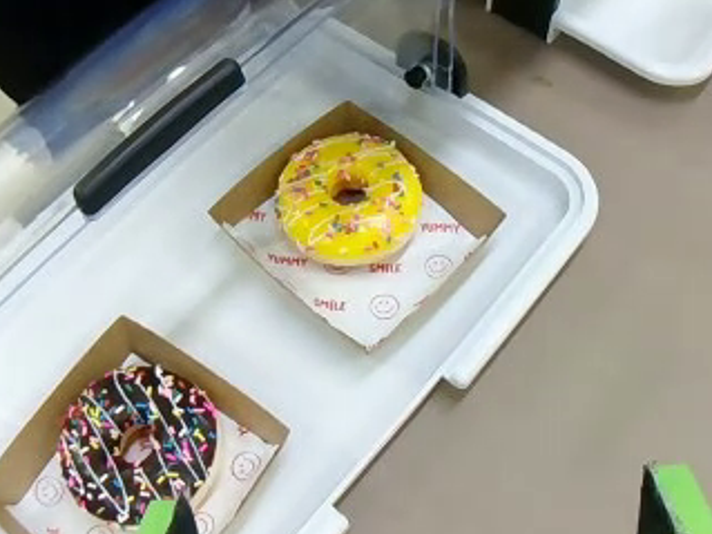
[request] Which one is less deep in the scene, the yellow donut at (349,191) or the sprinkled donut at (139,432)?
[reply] the sprinkled donut
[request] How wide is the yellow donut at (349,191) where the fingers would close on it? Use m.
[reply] 0.090 metres
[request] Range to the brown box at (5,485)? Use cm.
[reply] 42.2 centimetres
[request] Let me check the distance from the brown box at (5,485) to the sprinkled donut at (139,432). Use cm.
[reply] 9.5 centimetres
